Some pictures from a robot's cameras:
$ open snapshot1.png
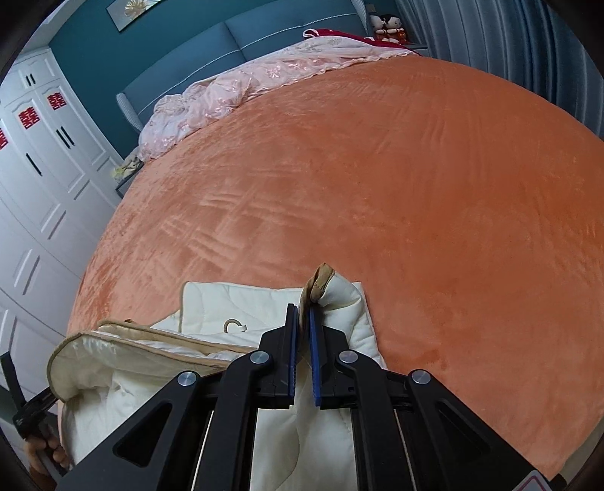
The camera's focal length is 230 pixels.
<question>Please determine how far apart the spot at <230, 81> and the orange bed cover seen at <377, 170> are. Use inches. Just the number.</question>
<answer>40.8</answer>
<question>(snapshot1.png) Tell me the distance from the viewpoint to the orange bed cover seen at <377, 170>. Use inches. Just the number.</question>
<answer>11.7</answer>
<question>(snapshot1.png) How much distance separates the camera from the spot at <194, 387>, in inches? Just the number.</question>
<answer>2.4</answer>
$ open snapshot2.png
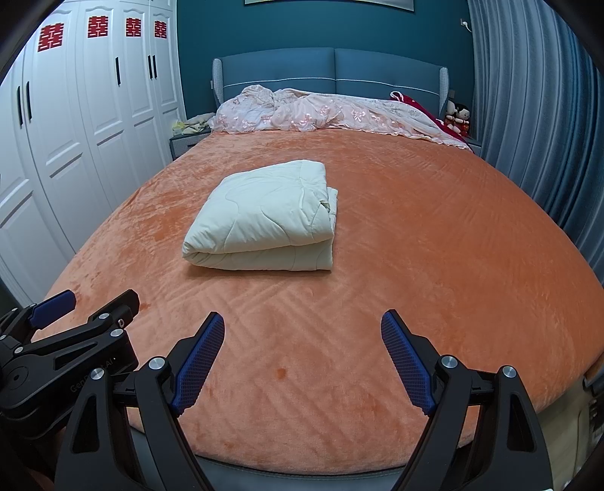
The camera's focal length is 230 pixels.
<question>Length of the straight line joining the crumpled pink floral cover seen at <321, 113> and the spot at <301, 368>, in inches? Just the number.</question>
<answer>54.4</answer>
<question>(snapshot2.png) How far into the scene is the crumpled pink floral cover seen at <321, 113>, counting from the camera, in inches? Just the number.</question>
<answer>48.3</answer>
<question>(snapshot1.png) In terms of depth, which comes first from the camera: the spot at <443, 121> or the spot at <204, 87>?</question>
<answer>spot at <443, 121></answer>
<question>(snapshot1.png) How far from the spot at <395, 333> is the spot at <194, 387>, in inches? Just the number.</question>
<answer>6.1</answer>
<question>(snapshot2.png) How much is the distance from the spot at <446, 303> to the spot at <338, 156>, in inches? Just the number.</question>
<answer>27.6</answer>
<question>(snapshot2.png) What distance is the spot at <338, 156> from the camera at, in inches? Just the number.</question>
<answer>33.3</answer>
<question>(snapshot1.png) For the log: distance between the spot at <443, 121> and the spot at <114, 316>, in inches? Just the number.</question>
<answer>28.8</answer>
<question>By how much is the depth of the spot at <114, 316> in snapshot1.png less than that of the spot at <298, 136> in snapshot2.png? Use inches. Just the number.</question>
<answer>30.1</answer>
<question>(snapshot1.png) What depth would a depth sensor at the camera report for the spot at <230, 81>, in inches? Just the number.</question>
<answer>34.5</answer>
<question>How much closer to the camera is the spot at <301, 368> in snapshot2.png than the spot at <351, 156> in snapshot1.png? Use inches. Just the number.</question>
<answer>3.0</answer>
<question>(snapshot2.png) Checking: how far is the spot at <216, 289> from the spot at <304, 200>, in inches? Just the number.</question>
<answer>7.9</answer>
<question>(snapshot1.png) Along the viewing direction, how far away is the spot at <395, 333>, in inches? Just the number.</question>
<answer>6.7</answer>
